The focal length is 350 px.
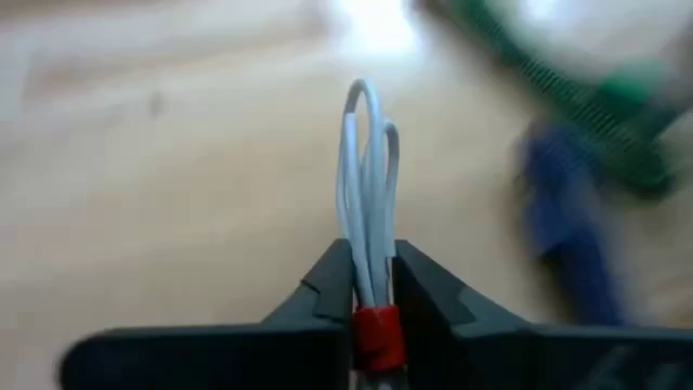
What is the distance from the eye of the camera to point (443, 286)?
2.96 inches

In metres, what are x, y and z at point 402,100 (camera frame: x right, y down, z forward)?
(0.026, -0.047, 0.169)

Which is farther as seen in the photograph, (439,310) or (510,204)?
(510,204)

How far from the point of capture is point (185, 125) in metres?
0.16

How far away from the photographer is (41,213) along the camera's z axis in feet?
0.47

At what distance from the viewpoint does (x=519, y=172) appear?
15.1 centimetres

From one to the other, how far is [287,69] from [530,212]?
0.13 m

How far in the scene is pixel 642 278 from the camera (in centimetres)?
13.0

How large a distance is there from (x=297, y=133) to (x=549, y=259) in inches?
4.60

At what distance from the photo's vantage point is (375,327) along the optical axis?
0.272 feet

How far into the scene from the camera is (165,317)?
12.5 cm

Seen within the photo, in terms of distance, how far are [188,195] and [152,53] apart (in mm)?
91

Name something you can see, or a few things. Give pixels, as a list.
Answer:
- green cable (573, 98)
- red band (378, 338)
- purple cable (563, 217)

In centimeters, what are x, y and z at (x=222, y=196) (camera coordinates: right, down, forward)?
(-5.3, 0.0, 14.6)

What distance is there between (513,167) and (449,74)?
0.193 ft

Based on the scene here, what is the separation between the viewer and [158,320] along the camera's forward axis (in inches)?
4.90

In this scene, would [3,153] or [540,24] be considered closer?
[3,153]

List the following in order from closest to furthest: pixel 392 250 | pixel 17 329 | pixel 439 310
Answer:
pixel 439 310
pixel 392 250
pixel 17 329
